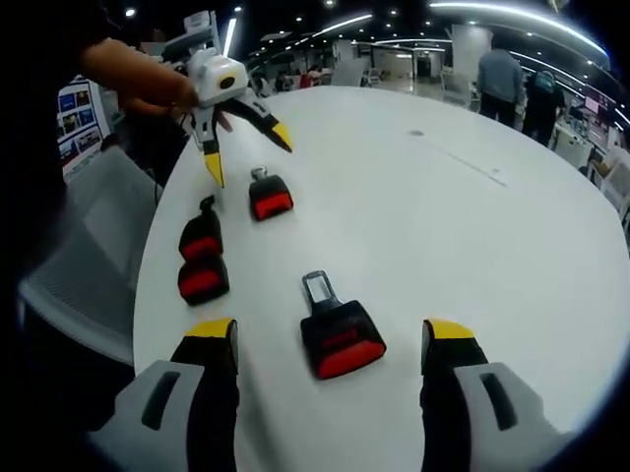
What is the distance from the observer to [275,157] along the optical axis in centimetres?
41.5

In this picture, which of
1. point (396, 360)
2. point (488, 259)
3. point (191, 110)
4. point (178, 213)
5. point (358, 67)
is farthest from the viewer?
point (358, 67)

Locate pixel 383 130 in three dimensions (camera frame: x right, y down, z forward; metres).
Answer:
(0.160, -0.264, 0.470)

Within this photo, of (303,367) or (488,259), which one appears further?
(488,259)

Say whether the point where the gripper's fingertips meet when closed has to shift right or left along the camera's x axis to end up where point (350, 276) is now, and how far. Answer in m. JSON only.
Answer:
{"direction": "right", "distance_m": 0.023}

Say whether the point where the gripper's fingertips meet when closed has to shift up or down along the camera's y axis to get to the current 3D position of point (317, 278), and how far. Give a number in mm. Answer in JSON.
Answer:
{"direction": "up", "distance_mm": 22}

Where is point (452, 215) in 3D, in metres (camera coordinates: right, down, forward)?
(0.163, -0.022, 0.221)

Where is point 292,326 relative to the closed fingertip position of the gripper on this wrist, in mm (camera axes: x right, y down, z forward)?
(-27, 15, 31)

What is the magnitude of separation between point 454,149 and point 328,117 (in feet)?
1.368

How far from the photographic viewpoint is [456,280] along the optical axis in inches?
6.32

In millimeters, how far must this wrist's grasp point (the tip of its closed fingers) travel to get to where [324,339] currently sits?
8

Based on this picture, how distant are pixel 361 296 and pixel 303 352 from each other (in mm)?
67

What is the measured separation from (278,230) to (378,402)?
0.206m

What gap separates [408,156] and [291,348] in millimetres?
360

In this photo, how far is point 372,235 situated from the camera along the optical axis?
21.8 centimetres

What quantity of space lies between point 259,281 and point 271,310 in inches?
1.39

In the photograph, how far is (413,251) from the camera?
0.194m

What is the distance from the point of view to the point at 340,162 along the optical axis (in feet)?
1.156

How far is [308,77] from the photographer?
11.419ft

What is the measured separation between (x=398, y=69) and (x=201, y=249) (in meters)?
5.870

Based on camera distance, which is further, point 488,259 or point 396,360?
point 488,259

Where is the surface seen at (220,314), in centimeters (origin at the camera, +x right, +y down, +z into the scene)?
(-9.5, 7.7, 17.1)

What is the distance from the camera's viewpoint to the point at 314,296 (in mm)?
164

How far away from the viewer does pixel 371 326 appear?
0.124 meters

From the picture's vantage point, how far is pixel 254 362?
13.6cm

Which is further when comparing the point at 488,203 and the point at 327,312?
the point at 488,203

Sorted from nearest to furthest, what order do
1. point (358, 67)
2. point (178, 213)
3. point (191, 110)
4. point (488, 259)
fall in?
point (488, 259) → point (191, 110) → point (178, 213) → point (358, 67)
